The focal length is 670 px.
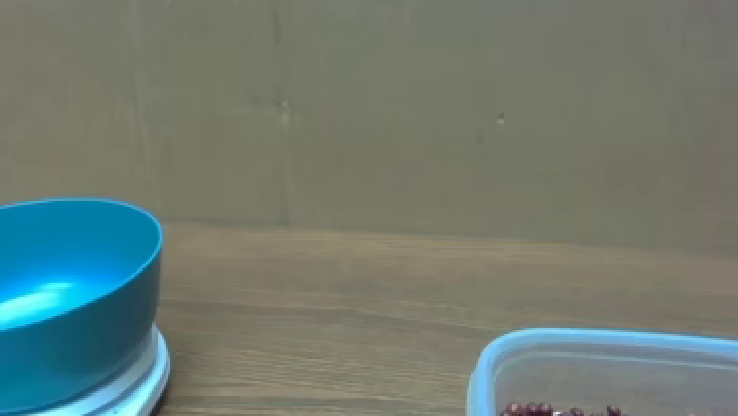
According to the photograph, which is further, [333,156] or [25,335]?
[333,156]

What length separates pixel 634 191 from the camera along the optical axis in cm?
58.8

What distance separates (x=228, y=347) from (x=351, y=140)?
0.24 m

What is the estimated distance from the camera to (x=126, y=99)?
0.63 m

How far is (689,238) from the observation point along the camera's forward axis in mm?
596

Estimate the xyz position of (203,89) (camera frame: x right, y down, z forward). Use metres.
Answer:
(-0.154, -0.110, 0.612)

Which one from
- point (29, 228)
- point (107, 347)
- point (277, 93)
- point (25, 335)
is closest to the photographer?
point (25, 335)

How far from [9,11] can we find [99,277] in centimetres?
34.1

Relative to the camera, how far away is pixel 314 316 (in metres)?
0.49

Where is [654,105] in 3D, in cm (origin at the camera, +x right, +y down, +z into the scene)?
(22.7, -8.1, 56.2)

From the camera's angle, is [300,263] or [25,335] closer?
[25,335]

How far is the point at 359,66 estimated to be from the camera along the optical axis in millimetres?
585

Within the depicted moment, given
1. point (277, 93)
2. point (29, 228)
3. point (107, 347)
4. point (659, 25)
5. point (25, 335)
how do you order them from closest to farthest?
point (25, 335) → point (107, 347) → point (29, 228) → point (659, 25) → point (277, 93)

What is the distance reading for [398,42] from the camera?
57.3 cm

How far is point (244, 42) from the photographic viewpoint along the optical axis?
1.941ft

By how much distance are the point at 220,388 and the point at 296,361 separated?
5.5 centimetres

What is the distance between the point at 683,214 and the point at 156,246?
445 millimetres

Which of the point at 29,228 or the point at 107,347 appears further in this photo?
the point at 29,228

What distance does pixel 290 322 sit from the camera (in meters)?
0.49

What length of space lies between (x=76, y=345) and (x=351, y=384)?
0.17m

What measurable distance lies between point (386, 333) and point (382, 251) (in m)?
0.14

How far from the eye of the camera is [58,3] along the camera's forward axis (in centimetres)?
60.3

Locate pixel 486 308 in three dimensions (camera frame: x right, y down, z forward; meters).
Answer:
(0.087, 0.076, 0.509)
